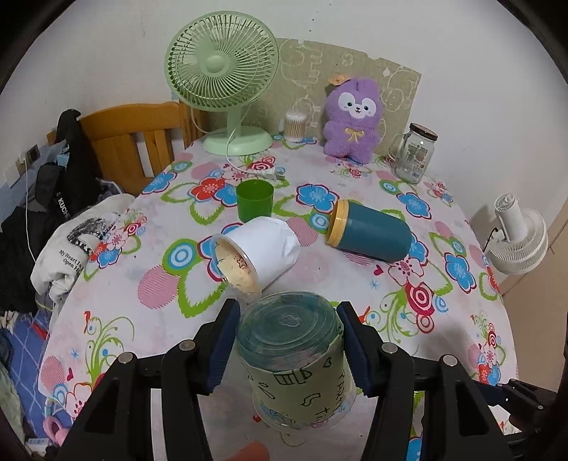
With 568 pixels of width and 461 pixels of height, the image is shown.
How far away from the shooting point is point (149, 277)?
230mm

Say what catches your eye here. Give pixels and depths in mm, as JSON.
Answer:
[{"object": "white cup", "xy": [259, 254], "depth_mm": 193}, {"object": "party cup", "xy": [296, 358], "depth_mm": 88}, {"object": "tablecloth", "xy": [355, 270], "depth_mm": 269}]

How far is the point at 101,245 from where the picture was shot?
248mm

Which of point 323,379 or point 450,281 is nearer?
point 323,379

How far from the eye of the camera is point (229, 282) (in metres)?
0.237

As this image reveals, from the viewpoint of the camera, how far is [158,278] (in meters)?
0.231

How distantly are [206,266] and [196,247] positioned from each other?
0.035m

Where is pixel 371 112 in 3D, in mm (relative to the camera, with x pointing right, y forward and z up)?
(199, 409, 314)

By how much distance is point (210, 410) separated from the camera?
148mm

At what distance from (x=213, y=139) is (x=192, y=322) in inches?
16.99

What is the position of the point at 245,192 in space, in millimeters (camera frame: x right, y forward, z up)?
(-58, 299, 78)

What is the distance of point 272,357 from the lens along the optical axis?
3.55 inches

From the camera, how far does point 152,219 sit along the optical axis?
294mm

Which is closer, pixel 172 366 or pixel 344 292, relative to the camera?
pixel 172 366

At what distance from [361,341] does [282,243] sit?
0.142 meters

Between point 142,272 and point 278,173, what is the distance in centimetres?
29.8

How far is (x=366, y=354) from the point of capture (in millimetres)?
73

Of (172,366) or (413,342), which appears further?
(413,342)
